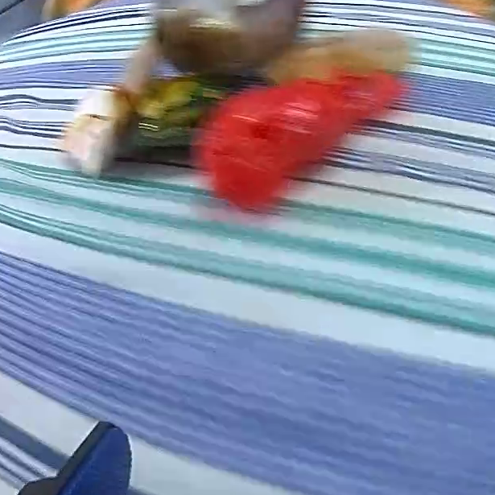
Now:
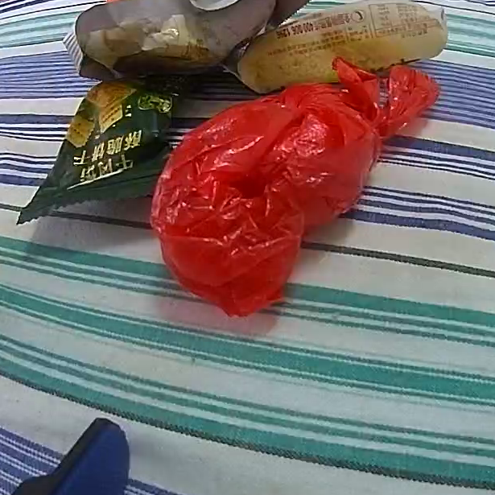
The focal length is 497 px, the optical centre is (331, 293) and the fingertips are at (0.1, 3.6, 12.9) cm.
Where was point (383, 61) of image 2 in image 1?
[366, 70]
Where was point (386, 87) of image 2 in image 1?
[365, 85]
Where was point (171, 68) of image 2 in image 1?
[219, 69]
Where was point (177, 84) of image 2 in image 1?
[226, 81]
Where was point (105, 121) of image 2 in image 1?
[171, 102]
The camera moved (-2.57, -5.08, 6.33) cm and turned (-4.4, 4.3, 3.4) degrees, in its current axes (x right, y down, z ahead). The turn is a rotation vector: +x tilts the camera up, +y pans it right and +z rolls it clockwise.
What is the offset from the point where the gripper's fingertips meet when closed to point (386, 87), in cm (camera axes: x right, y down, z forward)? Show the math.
In image 1: (365, 85)
Lens distortion: large, but it has little effect on this depth
Corrected for the turn = (365, 85) rotated by (4.4, -4.3, -3.4) degrees = (314, 38)
Parallax in x = 314 - 386 = -72 px
Pixels from centre = 314 - 331 = -17 px
Depth = (focal length * move right - pixels from centre * move ahead) / parallax = (497 * (-2.57) - (-17) * 6.33) / (-72) = (-1277.29 - (-107.61)) / (-72) = -1169.68 / (-72) = 16.2 cm
Right of the camera ~ 1.9 cm
Down from the camera ~ -7.2 cm
From the fingertips = (right, down, depth) - fingertips = (1.9, -7.2, 16.2) - (0.1, 3.6, 12.9) = (1.8, -10.8, 3.3) cm
Between the fingers? no
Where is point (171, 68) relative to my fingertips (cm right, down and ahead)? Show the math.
In image 1: (219, 69)
Lens distortion: too large to triangulate
Depth by eye ~ 17.1 cm
Right of the camera ~ -6.2 cm
Down from the camera ~ -8.7 cm
From the fingertips = (right, down, depth) - fingertips = (-6.2, -8.7, 17.1) - (0.1, 3.6, 12.9) = (-6.3, -12.3, 4.2) cm
Between the fingers? no
